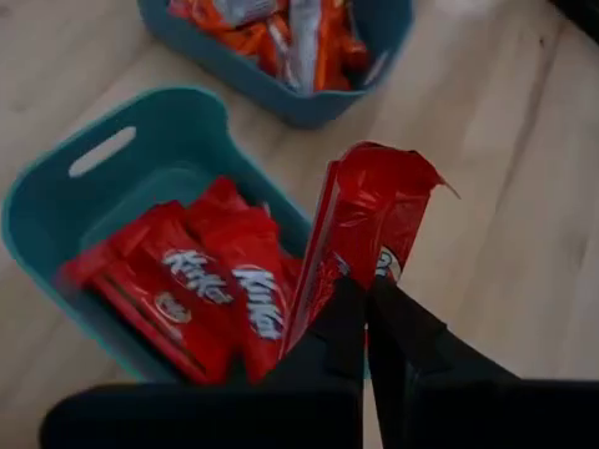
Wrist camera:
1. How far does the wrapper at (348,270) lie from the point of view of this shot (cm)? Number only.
10.5
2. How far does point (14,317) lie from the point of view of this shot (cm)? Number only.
19.4
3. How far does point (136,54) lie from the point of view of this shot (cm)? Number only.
25.0
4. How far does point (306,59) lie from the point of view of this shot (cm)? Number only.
23.6
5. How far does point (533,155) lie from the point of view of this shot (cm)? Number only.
33.1
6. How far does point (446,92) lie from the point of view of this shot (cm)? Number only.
32.0
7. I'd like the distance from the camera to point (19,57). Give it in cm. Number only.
22.9
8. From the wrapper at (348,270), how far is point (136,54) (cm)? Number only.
21.7
